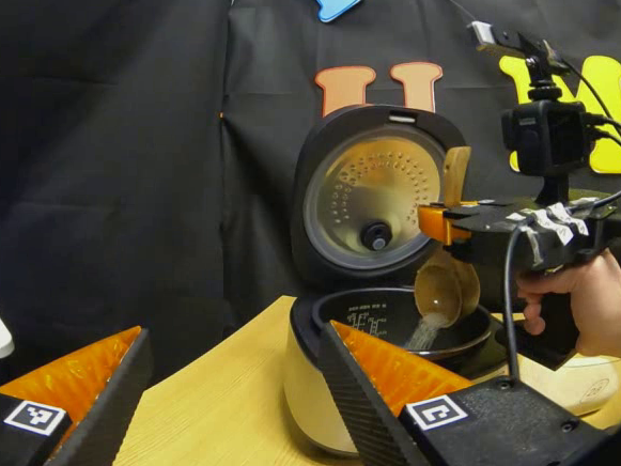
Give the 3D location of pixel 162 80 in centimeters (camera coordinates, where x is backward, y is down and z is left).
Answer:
(-72.0, -43.8, 36.5)

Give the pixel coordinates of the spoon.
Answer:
(447, 288)

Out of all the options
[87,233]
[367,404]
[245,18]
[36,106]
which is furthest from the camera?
[245,18]

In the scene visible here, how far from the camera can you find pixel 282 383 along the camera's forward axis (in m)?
0.419

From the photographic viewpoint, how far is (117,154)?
67.6 cm

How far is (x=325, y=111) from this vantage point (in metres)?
0.790

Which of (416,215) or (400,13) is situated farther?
(400,13)

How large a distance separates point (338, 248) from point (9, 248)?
2.239 feet

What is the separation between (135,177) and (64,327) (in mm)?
466

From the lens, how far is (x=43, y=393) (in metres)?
0.070

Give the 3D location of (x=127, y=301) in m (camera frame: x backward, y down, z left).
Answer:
(-0.745, 0.211, 0.442)

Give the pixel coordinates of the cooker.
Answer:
[315, 383]

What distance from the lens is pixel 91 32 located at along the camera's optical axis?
0.535m

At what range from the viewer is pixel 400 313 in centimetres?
43.7

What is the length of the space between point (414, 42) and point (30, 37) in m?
0.902

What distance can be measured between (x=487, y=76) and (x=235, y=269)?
2.748ft

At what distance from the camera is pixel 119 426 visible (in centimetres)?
8.6

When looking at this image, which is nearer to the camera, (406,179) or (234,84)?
(406,179)

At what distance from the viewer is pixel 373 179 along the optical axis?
0.386 meters
